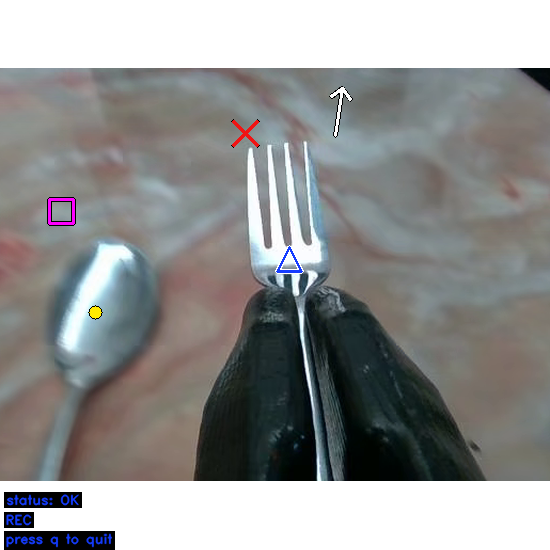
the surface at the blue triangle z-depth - 0.124 meters
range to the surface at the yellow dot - 0.152 meters
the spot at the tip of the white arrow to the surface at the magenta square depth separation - 0.124 meters
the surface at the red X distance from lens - 0.301 meters
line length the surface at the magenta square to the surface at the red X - 0.134 meters
